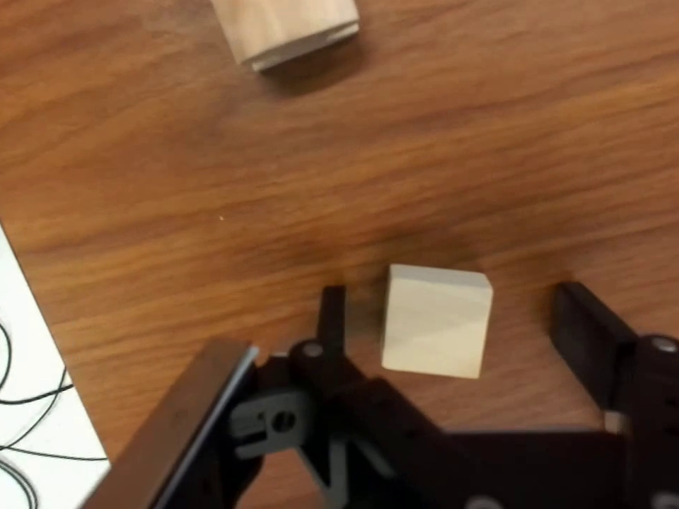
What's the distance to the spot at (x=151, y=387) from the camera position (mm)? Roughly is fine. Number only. 183
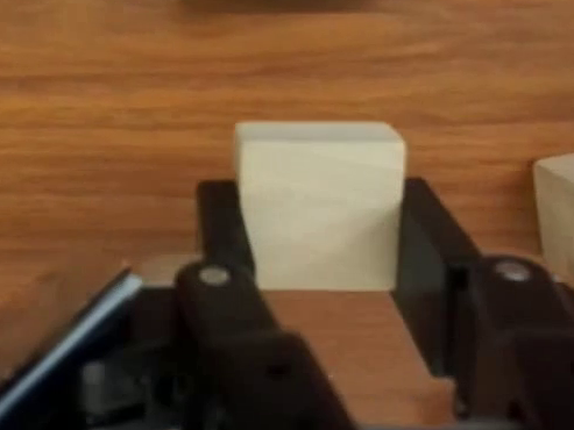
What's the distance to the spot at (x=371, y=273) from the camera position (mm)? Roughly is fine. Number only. 166
